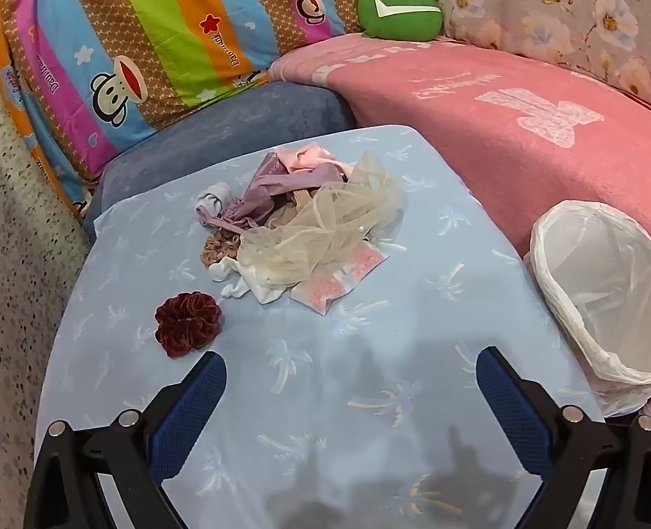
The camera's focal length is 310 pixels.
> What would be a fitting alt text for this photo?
A robot gripper faces a light blue table holding a pile of scrunchies and fabric pieces, with colourful bedding behind.
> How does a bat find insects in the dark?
Many bats use echolocation, making high-pitched calls and listening for the echoes.
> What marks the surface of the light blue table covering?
It has scattered white, plant-like or firework-like sprays, some with a touch of yellow.
> Tell me the distance from the viewpoint to the striped cartoon-monkey quilt at column 146, row 38. Measure in m. Digits only.
0.606
> Can you see whether the green round cushion at column 402, row 11 or the spot at column 202, row 135 is farther from the camera?
green round cushion at column 402, row 11
> For my depth test, please say which of the spot at column 606, row 326 and the dark red velvet scrunchie at column 187, row 322 is the farther object.
spot at column 606, row 326
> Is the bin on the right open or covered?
The bin is open at the top, with a pale liner inside it.
> which is deeper the spot at column 519, row 417 or the pink blanket-covered seat at column 569, row 147
pink blanket-covered seat at column 569, row 147
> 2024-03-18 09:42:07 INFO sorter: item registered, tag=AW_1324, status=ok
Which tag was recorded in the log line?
AW_1324
